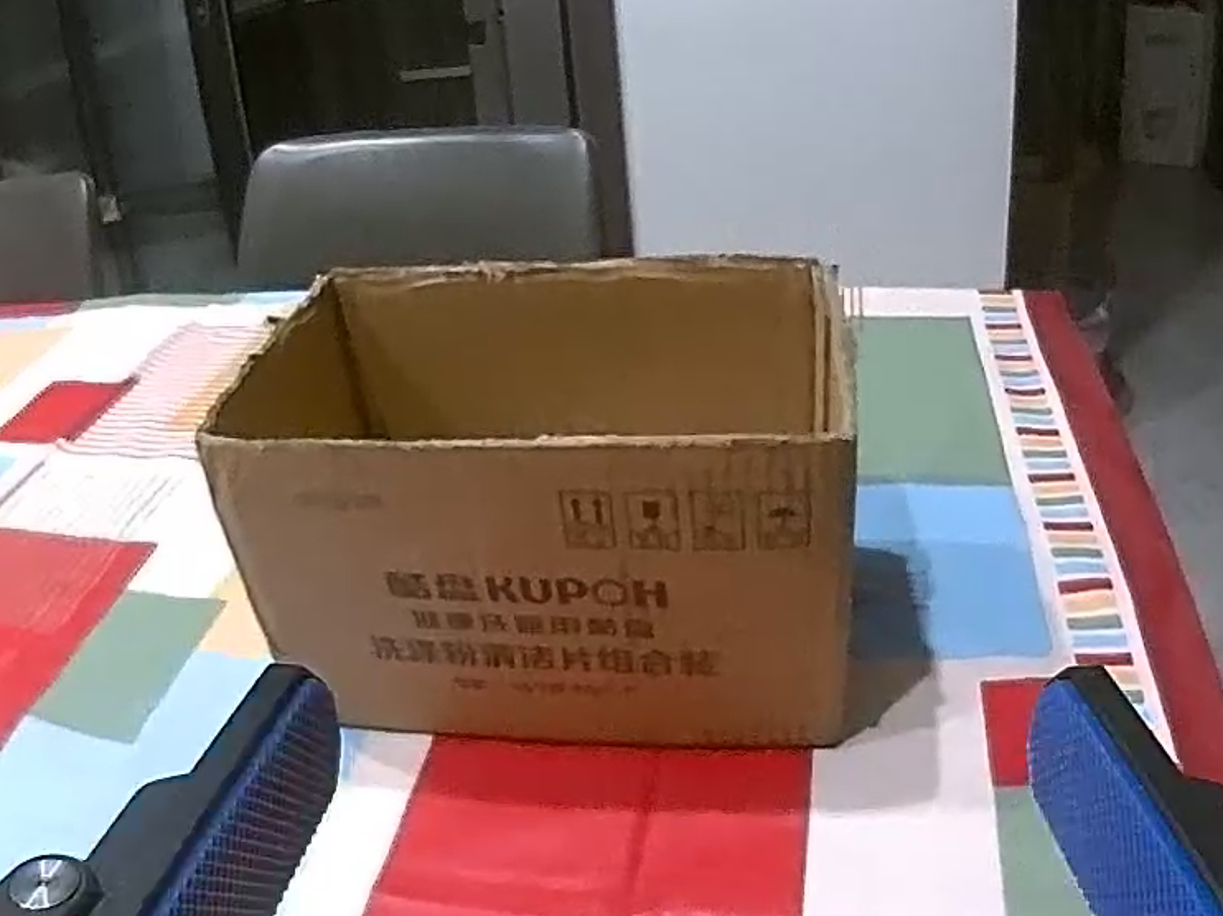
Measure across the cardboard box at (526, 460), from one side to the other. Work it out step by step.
True size ≈ 20.3 cm
Edges: (526, 266), (526, 737)
Apparent size = 737 - 266 = 471 px
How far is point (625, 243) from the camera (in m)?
1.620
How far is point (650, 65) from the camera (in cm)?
147.0
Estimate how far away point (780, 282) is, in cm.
43.8
